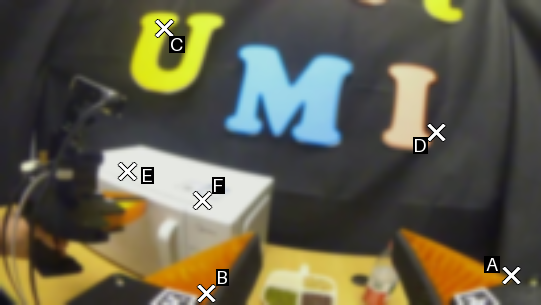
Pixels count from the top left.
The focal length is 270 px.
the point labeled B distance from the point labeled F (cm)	35
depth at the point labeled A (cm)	44
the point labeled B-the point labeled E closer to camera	point labeled B
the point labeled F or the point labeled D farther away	point labeled D
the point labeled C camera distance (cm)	78
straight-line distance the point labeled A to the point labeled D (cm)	58
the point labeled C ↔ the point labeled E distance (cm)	60
